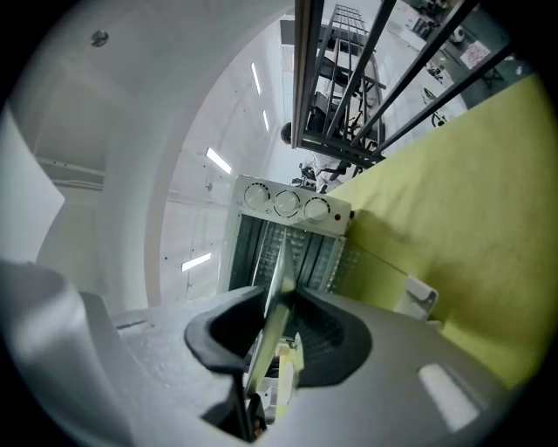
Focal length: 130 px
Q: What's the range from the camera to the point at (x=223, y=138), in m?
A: 3.20 metres.
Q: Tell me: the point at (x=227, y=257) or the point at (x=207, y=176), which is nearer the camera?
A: The point at (x=227, y=257).
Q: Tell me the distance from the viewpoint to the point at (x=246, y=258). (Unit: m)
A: 0.33 metres.
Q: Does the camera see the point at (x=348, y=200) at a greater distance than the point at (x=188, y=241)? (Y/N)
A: N.
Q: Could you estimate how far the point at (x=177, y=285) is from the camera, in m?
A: 2.73 metres.
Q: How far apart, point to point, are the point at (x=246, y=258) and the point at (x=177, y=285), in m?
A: 3.83 metres.
